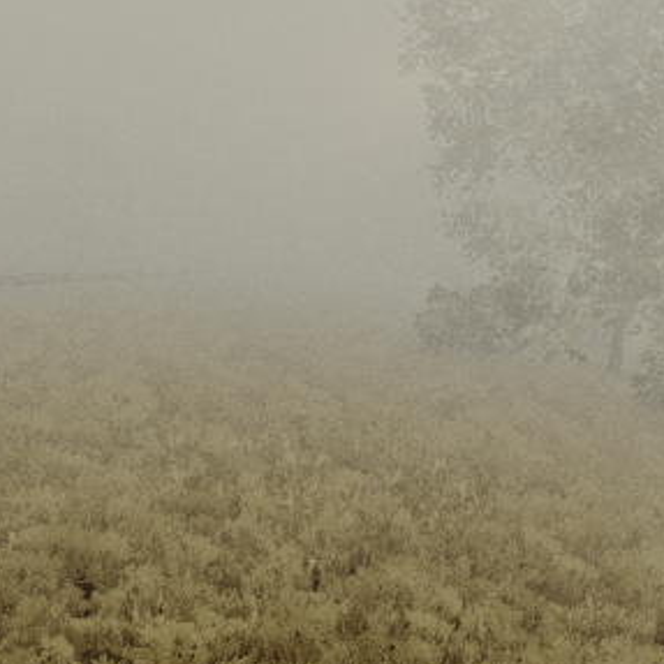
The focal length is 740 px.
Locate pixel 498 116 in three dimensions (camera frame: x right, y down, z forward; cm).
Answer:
(523, -646, 2582)

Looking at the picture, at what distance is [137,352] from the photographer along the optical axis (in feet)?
68.4

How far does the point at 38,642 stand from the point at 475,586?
14.4 ft

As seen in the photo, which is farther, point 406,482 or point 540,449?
point 540,449

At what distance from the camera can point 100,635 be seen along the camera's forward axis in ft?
20.0

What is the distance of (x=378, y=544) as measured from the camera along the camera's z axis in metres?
8.34

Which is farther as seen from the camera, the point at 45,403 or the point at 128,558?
the point at 45,403

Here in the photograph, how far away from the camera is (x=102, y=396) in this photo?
13393 millimetres

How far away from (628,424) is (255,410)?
878 centimetres

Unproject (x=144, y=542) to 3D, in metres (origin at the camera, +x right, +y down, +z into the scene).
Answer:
(-1.97, 2.20, 7.39)

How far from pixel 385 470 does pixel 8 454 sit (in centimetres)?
530

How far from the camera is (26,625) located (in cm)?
560

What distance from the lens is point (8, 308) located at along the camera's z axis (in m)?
25.2

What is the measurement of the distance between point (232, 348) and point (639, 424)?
11.3 metres

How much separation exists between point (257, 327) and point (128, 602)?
22.5 meters

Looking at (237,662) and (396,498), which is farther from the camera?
(396,498)

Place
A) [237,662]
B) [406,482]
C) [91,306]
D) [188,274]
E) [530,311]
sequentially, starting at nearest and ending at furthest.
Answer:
[237,662] < [406,482] < [530,311] < [91,306] < [188,274]

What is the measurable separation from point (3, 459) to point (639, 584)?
26.4 ft

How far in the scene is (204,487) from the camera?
404 inches

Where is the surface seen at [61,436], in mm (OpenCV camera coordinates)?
(-4508, 1764, 12058)

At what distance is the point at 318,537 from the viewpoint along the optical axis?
8.61 meters

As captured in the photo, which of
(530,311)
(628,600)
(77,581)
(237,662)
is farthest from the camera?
(530,311)

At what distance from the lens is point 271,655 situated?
5.61 m
